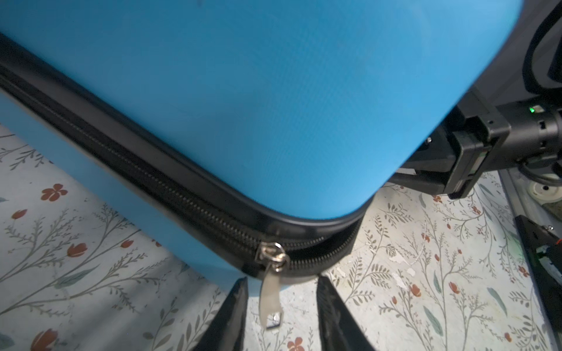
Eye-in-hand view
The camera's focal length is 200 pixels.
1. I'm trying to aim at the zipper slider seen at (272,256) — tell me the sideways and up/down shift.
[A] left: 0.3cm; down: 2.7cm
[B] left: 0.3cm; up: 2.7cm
B
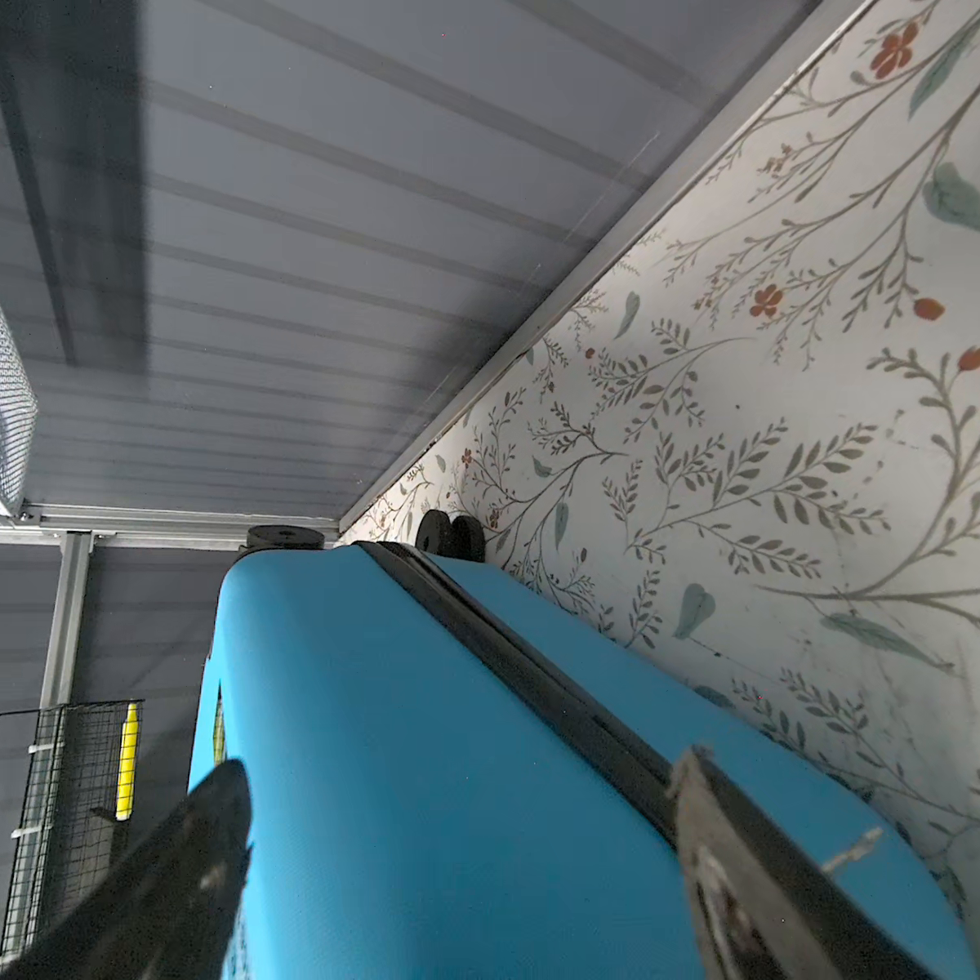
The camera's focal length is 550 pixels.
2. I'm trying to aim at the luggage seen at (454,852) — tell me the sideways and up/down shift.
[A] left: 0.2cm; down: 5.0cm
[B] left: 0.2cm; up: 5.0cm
A
